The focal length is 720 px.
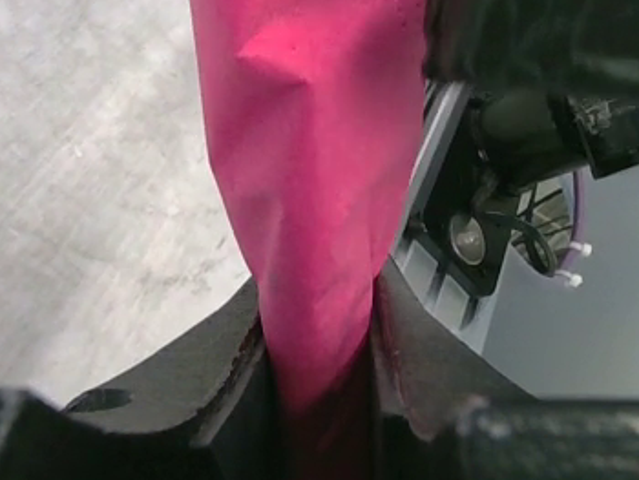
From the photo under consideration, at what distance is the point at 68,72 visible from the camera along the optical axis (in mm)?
274

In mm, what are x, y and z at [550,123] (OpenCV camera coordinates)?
(127, -64, 385)

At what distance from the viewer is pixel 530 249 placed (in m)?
0.448

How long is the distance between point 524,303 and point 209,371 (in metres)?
0.380

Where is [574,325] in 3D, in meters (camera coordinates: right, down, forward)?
(0.168, 0.056, 0.471)

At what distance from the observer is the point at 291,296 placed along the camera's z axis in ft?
0.293

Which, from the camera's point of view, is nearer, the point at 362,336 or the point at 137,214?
the point at 362,336

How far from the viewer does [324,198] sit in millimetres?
82

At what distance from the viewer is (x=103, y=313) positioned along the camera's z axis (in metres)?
0.262

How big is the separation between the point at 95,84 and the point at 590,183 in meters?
0.391

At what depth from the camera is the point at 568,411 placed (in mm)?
33

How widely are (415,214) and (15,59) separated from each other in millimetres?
202

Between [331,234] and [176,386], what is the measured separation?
2.4 cm

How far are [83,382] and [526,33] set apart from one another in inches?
8.83

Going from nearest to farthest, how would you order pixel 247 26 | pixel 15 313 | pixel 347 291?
1. pixel 247 26
2. pixel 347 291
3. pixel 15 313

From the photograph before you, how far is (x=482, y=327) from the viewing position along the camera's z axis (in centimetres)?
40.5

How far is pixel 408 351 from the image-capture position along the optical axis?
0.300ft

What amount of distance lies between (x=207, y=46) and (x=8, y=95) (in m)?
0.208

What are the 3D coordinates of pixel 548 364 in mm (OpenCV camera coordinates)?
(141, 76, 440)

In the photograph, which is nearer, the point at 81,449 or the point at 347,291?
the point at 81,449

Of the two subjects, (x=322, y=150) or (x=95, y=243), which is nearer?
(x=322, y=150)

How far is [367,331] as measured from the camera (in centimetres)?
10.0

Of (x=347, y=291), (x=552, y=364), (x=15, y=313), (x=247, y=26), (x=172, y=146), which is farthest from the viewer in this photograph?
(x=552, y=364)
